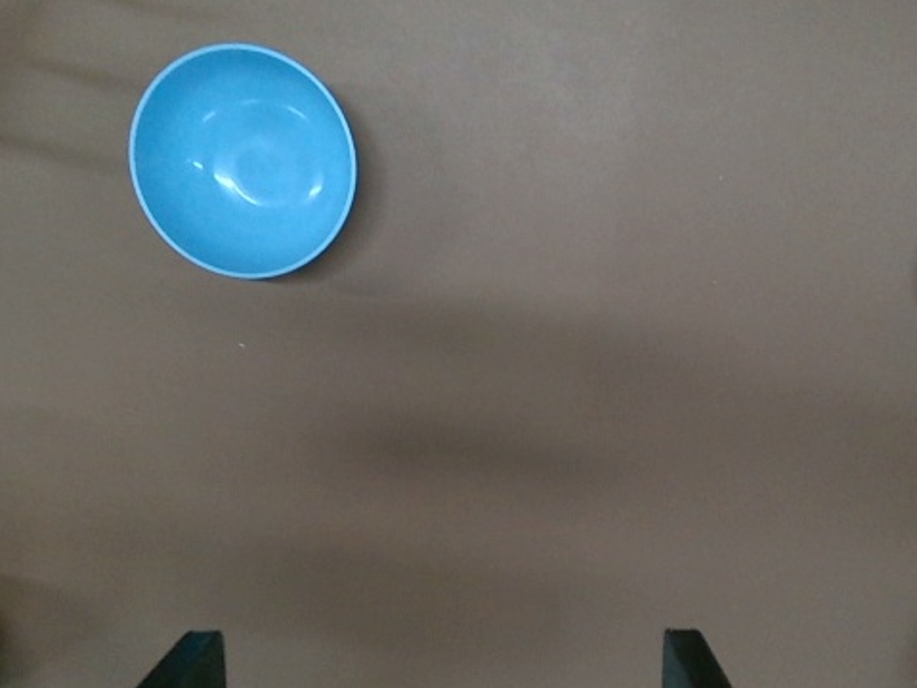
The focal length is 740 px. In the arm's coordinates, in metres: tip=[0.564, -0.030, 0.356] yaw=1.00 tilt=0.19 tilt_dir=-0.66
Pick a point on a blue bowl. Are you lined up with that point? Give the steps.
Blue bowl: at (243, 151)
Spot straight below the gripper: (485, 311)
Gap right in the image ~ -0.152 m
Gap up in the image ~ 0.111 m
Image right, in the arm's axes = (cos(yaw), sin(yaw)) = (cos(1.00), sin(1.00)) = (0.540, 0.841)
Image up, in the arm's axes = (-sin(yaw), cos(yaw)) = (-0.841, 0.540)
Move = gap right * image right + gap up * image up = -0.152 * (0.540, 0.841) + 0.111 * (-0.841, 0.540) = (-0.175, -0.068) m
Goal = tip + move = (0.564, -0.030) + (-0.175, -0.068) = (0.389, -0.098) m
Distance to move = sqrt((-0.175)**2 + (-0.068)**2) = 0.188 m
Lined up (within 0.02 m)? 0.188 >= 0.02, so no
